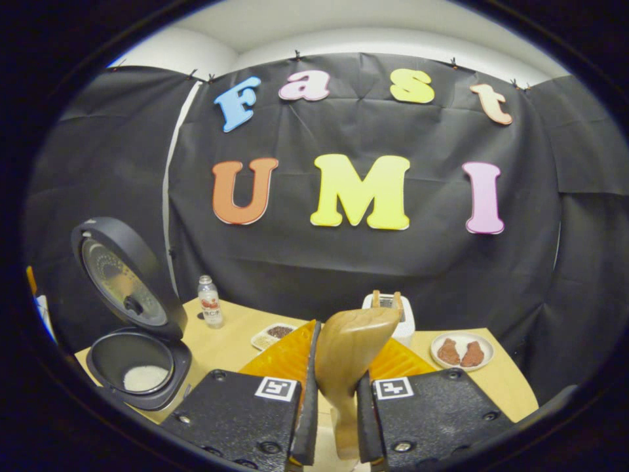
<question>From the small bottle near <209, 303>, how far is the toaster near <403, 330>? Roughly is fine.</question>
<answer>21 inches.</answer>
<question>What's the range from the camera to the worktop near <226, 344>? Roughly is fine.</question>
<answer>20 inches.</answer>
<question>Which lies at a shorter distance from the camera: the small bottle near <209, 303> or pixel <173, 227>?</question>
<answer>The small bottle near <209, 303>.</answer>
